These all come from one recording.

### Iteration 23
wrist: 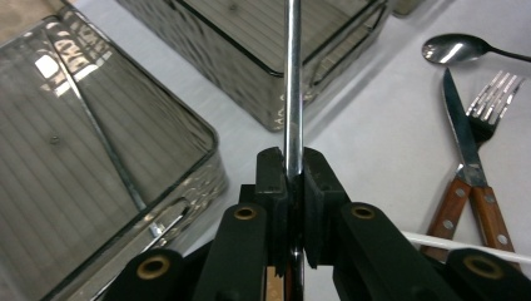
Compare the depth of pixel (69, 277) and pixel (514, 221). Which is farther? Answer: Pixel (514, 221).
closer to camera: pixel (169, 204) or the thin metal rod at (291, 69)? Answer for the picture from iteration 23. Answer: The thin metal rod at (291, 69).
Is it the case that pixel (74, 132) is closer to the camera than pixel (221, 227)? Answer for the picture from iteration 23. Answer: No.

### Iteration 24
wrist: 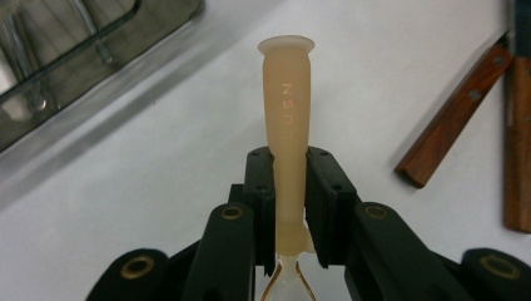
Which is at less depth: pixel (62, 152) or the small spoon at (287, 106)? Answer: The small spoon at (287, 106).
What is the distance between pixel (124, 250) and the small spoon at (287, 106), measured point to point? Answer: 11.2 cm.
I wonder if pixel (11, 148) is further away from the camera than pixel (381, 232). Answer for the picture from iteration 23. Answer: Yes.
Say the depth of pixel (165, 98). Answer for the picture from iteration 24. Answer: 14.6 cm.
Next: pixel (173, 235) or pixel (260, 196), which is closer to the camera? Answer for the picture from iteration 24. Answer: Pixel (260, 196).
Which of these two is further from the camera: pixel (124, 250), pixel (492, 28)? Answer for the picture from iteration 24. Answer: Pixel (492, 28).
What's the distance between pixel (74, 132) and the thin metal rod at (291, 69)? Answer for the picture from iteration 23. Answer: 20.7 cm.
